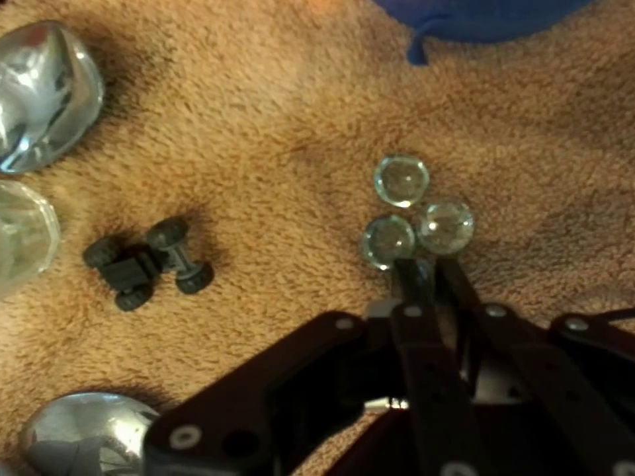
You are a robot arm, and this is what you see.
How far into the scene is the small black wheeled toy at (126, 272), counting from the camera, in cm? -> 16.7cm, roughly.
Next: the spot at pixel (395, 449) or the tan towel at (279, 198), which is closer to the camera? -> The spot at pixel (395, 449) is nearer the lens.
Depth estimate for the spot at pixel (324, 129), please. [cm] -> Its depth is about 16.5cm.
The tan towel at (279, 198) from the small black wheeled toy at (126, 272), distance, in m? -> My estimate is 0.057m.
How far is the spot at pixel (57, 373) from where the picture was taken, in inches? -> Its depth is about 7.3in.
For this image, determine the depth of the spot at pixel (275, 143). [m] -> 0.164m.
